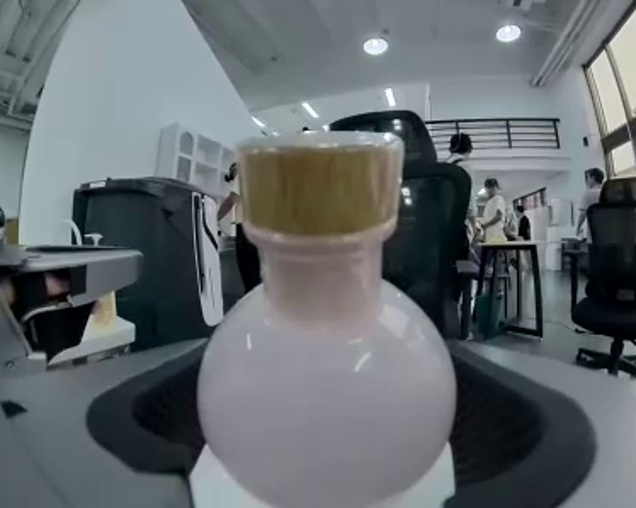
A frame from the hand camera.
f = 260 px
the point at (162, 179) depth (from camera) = 4 feet.
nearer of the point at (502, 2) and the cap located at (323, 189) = The cap located at (323, 189).
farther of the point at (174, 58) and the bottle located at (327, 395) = The point at (174, 58).
